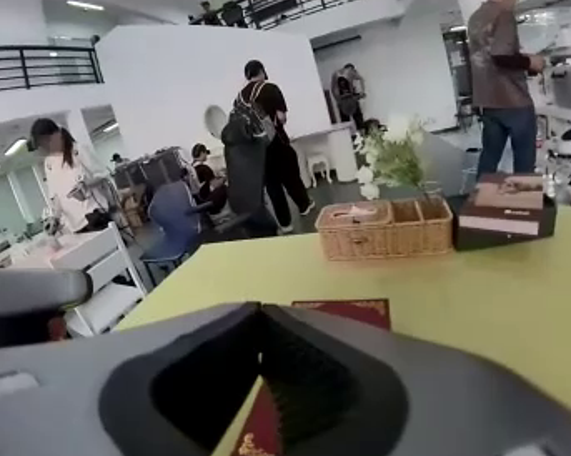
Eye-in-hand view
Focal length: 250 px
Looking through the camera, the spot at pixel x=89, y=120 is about 3.84m away.
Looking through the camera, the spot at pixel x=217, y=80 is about 3.23m away.
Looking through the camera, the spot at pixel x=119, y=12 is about 3.51m away.
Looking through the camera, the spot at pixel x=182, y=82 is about 3.31m away.
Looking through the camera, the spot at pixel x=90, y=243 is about 0.95m away.
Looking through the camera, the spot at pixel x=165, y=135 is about 3.76m away.
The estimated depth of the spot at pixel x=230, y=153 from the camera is 1.67m.
